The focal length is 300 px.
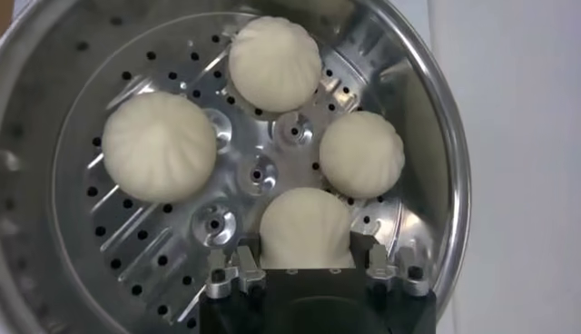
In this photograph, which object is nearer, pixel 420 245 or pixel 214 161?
pixel 214 161

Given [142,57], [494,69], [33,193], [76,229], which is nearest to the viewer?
[33,193]

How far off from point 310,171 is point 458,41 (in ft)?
1.355

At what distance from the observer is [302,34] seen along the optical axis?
221 millimetres

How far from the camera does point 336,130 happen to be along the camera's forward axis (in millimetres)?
234

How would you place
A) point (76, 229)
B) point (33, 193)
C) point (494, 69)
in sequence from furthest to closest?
point (494, 69), point (76, 229), point (33, 193)

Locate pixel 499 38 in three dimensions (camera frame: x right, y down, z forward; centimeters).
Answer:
(30.5, -19.7, 43.6)

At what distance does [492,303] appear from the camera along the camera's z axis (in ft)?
1.440

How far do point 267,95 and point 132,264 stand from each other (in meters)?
0.155

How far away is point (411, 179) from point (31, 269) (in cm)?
26.7

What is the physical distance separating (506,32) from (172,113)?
19.18 inches

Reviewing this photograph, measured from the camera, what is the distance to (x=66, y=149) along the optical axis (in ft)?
0.663

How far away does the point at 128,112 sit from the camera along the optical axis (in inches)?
7.27

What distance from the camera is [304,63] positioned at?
22.0cm

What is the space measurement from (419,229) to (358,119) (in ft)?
0.356

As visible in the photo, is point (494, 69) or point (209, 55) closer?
point (209, 55)

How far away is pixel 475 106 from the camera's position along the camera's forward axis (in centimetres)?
46.4

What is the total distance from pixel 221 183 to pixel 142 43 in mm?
126

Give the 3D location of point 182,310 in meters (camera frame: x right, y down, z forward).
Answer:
(-0.080, 0.100, 0.215)

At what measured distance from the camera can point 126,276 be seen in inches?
8.17

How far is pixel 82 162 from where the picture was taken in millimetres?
207

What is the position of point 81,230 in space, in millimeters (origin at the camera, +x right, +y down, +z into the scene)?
(-144, 39, 202)

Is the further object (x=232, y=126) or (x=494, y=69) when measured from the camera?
(x=494, y=69)
